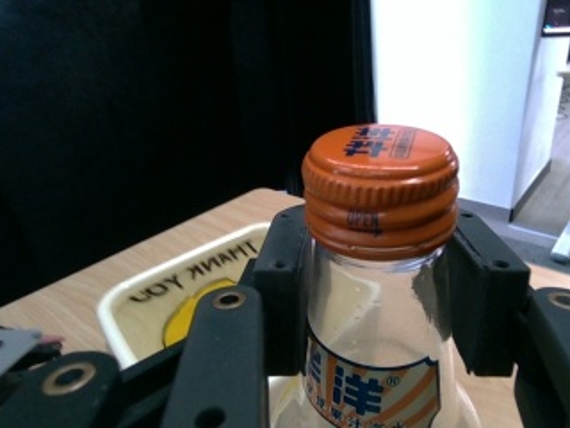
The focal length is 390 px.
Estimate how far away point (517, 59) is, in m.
1.543
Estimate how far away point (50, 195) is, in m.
1.165
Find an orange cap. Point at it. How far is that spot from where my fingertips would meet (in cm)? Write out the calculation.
Where the fingertips would meet: pixel (370, 236), depth ≈ 11.2 cm
Orange cap: pixel (380, 168), depth ≈ 6.7 cm
Ahead = object depth − fingertip depth = 6.7 − 11.2 = -4.5 cm
Right of the fingertips ≈ -0.2 cm
Down from the fingertips ≈ -1.4 cm
Distance = √(ahead² + right² + down²) = √((-4.5)² + (-0.2)² + (-1.4)²) = 4.7 cm
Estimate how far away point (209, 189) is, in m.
1.596
